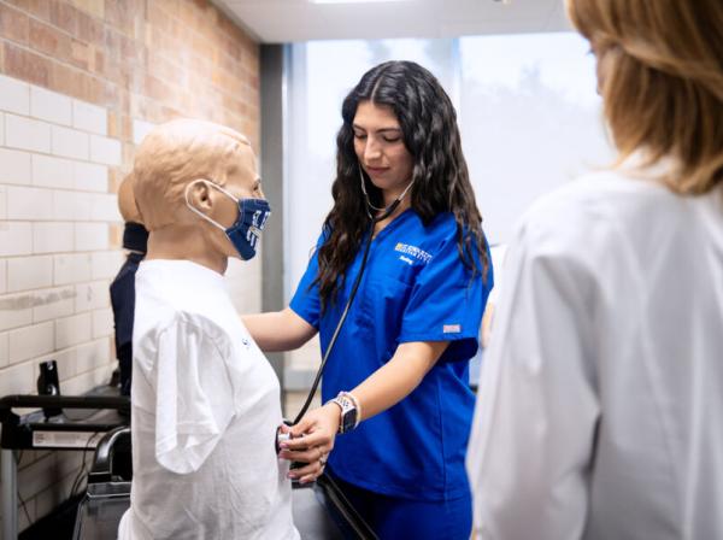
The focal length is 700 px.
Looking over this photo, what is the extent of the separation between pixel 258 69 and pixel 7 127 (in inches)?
113

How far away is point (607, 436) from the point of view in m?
0.64

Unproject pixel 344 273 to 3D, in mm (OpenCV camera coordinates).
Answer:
(-38, 7, 1511)

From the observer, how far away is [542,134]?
4719 mm

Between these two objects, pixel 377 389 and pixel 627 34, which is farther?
pixel 377 389

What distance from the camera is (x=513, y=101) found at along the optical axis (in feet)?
15.4

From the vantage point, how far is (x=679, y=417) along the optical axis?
634 millimetres

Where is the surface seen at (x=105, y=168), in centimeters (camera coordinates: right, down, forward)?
(-99, -39, 271)

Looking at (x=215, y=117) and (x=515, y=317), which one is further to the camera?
(x=215, y=117)

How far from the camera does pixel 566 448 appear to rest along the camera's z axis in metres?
0.64

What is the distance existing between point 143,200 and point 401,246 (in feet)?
1.88

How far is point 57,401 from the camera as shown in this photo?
2.06m

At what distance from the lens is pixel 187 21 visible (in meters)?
3.57

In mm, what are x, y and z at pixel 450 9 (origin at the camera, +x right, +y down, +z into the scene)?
(506, -1489, 3986)

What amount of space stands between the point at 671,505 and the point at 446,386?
818 mm

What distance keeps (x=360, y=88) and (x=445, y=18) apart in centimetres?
292

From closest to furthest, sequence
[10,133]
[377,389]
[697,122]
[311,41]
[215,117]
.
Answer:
[697,122] < [377,389] < [10,133] < [215,117] < [311,41]

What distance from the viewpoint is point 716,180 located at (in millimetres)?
635

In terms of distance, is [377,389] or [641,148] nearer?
[641,148]

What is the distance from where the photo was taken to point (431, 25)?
4.32 m

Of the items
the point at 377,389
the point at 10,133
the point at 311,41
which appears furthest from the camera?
the point at 311,41

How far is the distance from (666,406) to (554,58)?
4.41m

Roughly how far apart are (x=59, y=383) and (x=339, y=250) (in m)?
1.40
